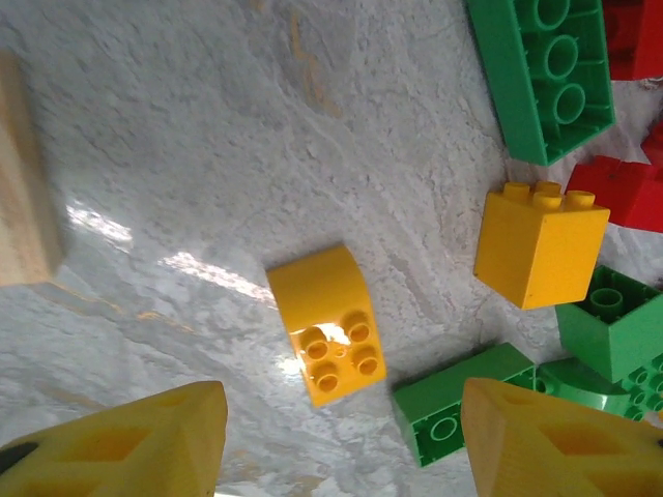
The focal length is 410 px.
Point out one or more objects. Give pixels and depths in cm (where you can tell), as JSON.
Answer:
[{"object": "yellow curved brick", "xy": [329, 323], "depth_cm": 14.2}, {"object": "green brick", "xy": [456, 399]}, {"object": "tan wooden block", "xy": [21, 186], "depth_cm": 11.0}]

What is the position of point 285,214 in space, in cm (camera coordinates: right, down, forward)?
(-1.8, -1.2, 14.4)

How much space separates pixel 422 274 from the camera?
6.78 inches

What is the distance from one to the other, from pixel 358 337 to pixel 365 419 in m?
0.068

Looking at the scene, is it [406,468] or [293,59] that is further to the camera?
[406,468]

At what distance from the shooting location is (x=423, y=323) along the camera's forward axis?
0.599 ft

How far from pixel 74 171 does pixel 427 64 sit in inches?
4.64

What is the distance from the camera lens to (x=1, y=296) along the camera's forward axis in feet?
0.409

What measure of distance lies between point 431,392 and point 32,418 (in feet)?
0.509

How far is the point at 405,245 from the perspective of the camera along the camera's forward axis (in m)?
0.164

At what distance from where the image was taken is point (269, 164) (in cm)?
13.6

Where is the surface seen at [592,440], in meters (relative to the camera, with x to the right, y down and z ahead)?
(0.043, 0.033, 0.068)

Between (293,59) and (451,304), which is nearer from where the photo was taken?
(293,59)

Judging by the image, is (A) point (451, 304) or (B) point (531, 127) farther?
(A) point (451, 304)

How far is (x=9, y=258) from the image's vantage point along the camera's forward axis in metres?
0.111

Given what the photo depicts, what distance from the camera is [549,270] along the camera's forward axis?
0.150 meters

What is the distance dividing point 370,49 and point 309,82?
0.023 meters

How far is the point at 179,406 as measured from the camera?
0.076 metres
